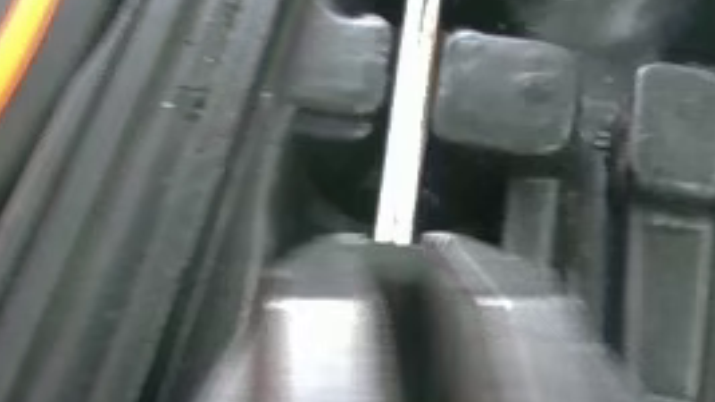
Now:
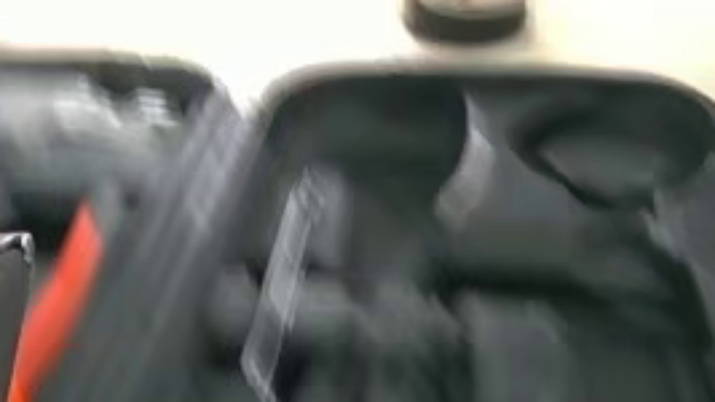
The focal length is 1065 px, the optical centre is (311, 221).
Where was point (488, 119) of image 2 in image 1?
out of view
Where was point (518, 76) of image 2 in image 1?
out of view
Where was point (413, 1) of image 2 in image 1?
out of view
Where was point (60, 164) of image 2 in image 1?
out of view
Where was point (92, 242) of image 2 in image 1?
out of view
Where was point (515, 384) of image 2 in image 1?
out of view
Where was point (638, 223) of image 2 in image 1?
out of view
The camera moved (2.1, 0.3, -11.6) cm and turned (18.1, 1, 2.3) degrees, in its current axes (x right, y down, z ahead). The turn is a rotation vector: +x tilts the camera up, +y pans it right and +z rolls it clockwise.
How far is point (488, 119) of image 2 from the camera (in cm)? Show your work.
In image 1: out of view, so can't triangulate
Depth ≈ 31.8 cm
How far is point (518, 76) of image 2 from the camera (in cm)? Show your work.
In image 1: out of view, so can't triangulate
Depth ≈ 32.9 cm
